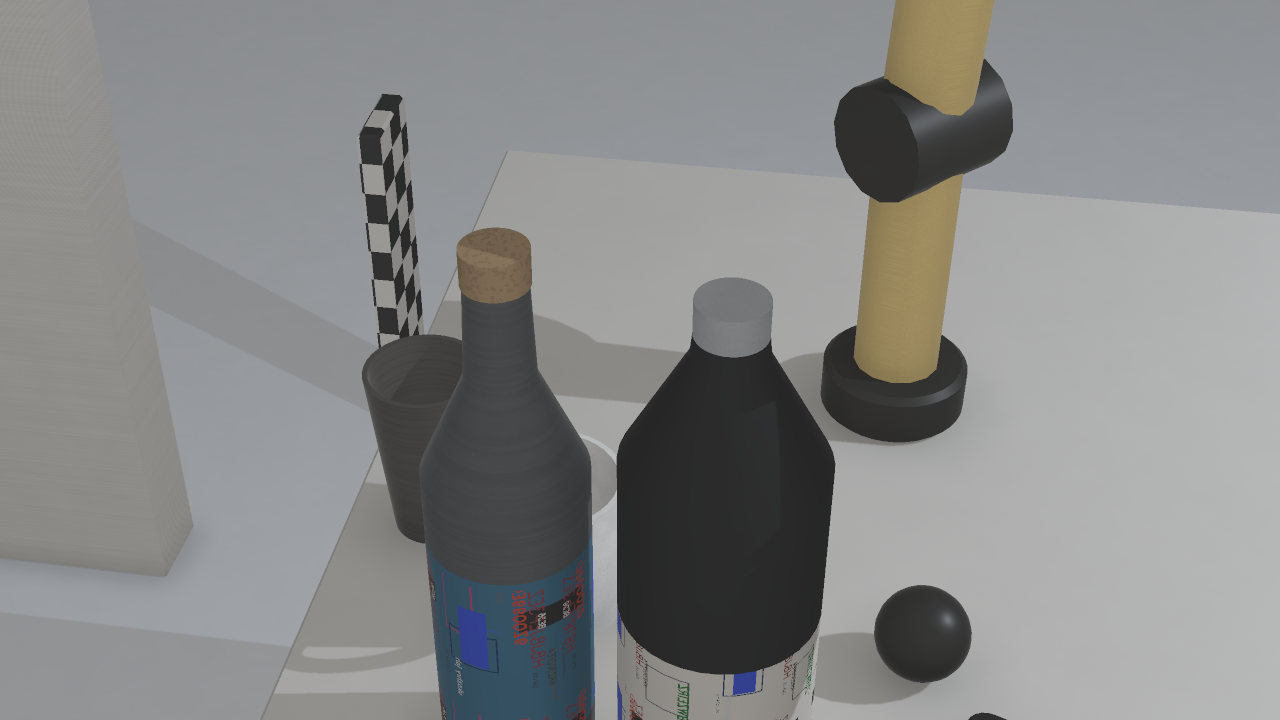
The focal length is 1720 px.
I want to know how far the spot at pixel (211, 12) is from the camera. Answer in a sentence.

The spot at pixel (211, 12) appears at a camera distance of 352 cm.

Find the distance between the bottle at (507, 512) and the camera. Answer in a sentence.

The bottle at (507, 512) lies at roughly 73 cm from the camera.

Tell me the distance from the camera to the ball at (922, 633). Answer in a sentence.

Relative to the camera, the ball at (922, 633) sits at a depth of 88 cm.

What distance is the spot at pixel (864, 67) from the camera at? Answer in a sentence.

Looking through the camera, the spot at pixel (864, 67) is about 334 cm away.

Who is nearer to the camera, the spot at pixel (127, 381) or the spot at pixel (606, 36)? Answer in a sentence.

Of the spot at pixel (127, 381) and the spot at pixel (606, 36), nearest the camera position is the spot at pixel (127, 381).

Let me know the depth of the spot at pixel (667, 594). Answer in a sentence.

Measured from the camera, the spot at pixel (667, 594) is 68 cm away.

Can you tell how far the spot at pixel (625, 30) is from the camera? Answer in a sentence.

The spot at pixel (625, 30) appears at a camera distance of 346 cm.

Work out how far the spot at pixel (523, 637) is from the camera's viewpoint. Answer in a sentence.

Seen from the camera, the spot at pixel (523, 637) lies at a depth of 77 cm.

